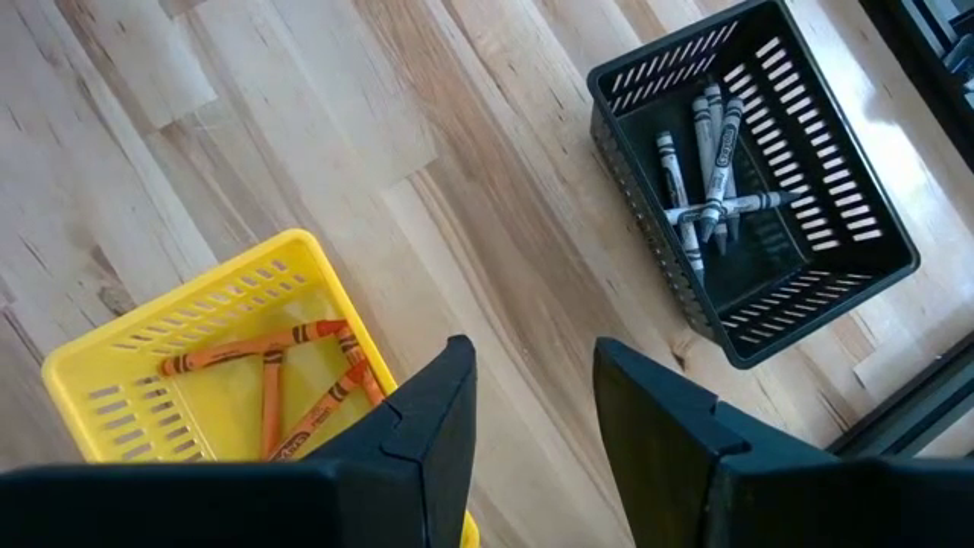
Operator: Find the depth of the yellow tray @ (229, 360). (Unit: cm) Roughly is fine. Leave out the unit.
Robot: 24
Operator: What's the lateral misalignment of the yellow tray @ (229, 360) relative to the jaws? (Unit: cm) Roughly is fine. Leave out the unit. Positive means right.
Robot: -14
Operator: The black tray @ (773, 256) left of the gripper? True or false?
Robot: false
Operator: would 8 cm of forward travel leave the gripper short of the black tray @ (773, 256)
True or false?
Robot: true
Operator: camera view, up or down, to get the fingers pointed at the yellow tray @ (229, 360)
Robot: down
